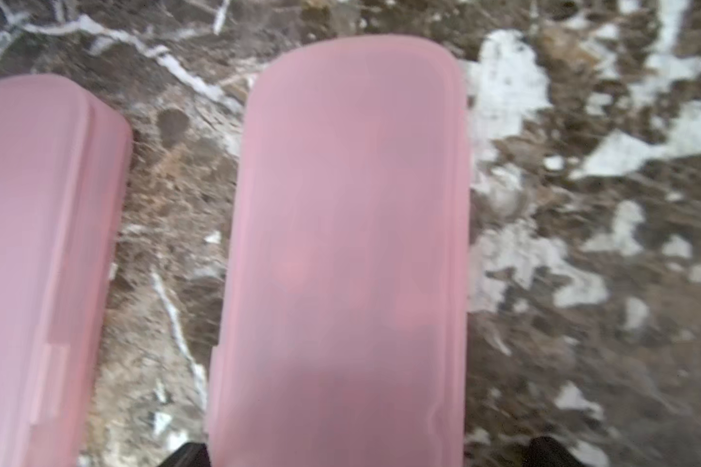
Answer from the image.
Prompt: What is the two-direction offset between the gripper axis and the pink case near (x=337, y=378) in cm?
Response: left 0.8cm, up 1.7cm

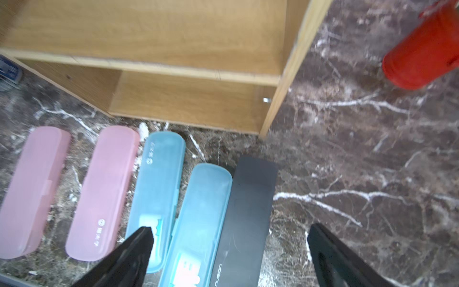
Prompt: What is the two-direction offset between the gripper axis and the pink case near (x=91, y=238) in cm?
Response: left 22.7cm, down 16.2cm

